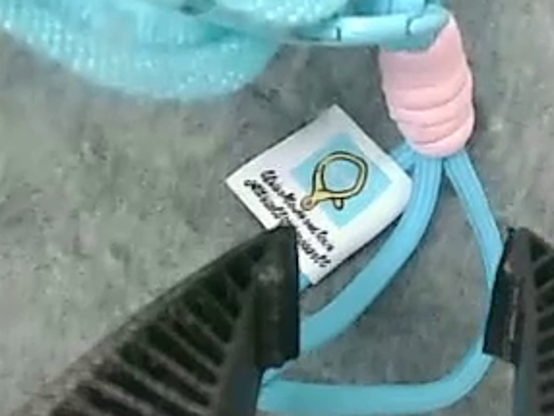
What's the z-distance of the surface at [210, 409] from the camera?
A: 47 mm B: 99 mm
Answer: B: 99 mm
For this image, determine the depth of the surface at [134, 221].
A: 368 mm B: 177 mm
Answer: B: 177 mm
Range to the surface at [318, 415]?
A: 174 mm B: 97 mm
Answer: A: 174 mm
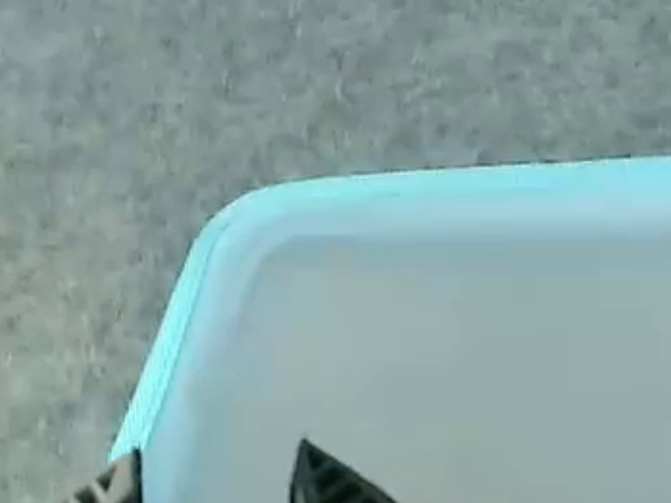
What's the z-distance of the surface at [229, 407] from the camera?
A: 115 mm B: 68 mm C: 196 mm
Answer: C: 196 mm
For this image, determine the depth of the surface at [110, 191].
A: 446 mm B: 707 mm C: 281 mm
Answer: C: 281 mm
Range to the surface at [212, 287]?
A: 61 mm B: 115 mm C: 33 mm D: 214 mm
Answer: D: 214 mm
